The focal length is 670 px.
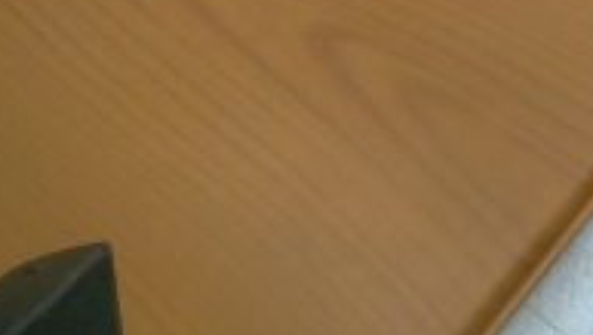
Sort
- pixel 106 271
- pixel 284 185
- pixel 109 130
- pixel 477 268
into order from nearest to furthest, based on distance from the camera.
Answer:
pixel 106 271 → pixel 477 268 → pixel 284 185 → pixel 109 130

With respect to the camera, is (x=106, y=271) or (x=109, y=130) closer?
(x=106, y=271)

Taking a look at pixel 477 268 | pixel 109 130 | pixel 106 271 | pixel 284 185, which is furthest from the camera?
pixel 109 130

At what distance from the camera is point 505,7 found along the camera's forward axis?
0.226 metres

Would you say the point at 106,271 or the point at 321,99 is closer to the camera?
the point at 106,271

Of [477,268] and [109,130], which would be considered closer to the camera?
[477,268]

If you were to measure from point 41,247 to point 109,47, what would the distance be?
7.7cm

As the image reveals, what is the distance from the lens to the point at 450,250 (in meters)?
0.183

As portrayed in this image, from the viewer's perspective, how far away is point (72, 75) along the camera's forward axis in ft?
0.797

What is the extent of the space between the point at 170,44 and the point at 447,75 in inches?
3.80

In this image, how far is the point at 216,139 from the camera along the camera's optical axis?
0.218 metres

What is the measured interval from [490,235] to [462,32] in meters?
0.076

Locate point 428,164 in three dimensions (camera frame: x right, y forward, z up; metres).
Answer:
(0.040, 0.199, 0.001)

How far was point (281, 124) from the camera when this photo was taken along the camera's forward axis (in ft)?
0.709

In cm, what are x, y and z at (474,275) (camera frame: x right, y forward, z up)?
(4.9, 17.7, -2.9)

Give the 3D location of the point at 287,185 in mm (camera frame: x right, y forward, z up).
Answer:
(-2, 204, -6)

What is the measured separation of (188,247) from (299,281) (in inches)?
1.38

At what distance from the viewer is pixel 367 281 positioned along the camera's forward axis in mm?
182

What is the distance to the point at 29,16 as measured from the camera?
0.262 meters

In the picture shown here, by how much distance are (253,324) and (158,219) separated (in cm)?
4.6

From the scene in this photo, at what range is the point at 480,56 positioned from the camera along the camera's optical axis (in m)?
0.217

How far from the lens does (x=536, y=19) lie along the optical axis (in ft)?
0.726
